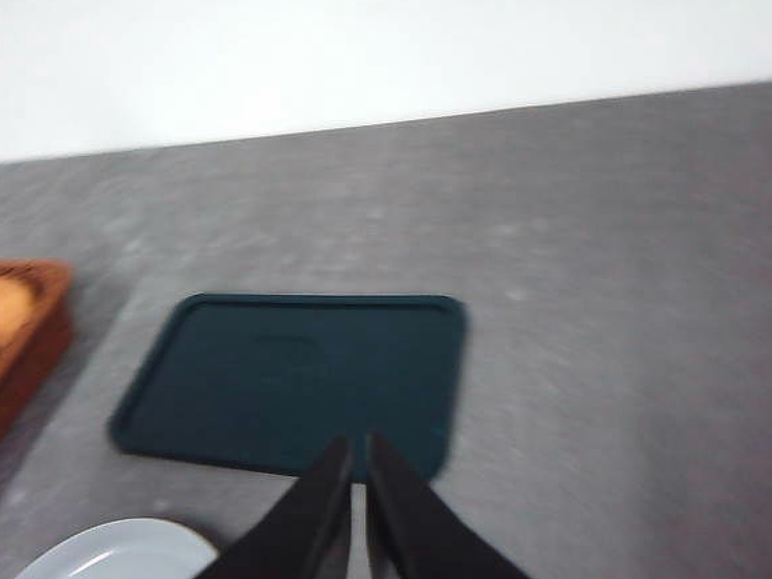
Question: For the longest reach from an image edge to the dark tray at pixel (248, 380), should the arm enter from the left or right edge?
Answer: right

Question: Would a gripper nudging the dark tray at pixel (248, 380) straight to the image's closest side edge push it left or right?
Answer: left

